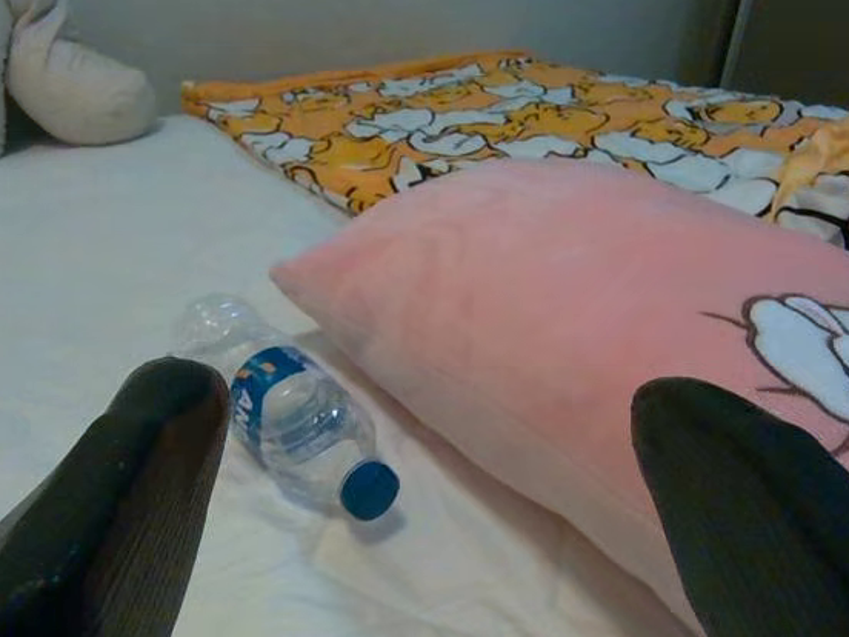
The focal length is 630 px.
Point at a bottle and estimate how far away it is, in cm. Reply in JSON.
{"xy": [299, 422], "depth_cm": 33.5}
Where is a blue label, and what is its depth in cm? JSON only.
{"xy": [274, 363], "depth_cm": 35.0}
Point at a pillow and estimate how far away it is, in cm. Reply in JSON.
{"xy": [509, 296], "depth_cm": 28.2}
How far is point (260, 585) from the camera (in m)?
0.297
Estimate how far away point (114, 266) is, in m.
0.595
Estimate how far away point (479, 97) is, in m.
1.058
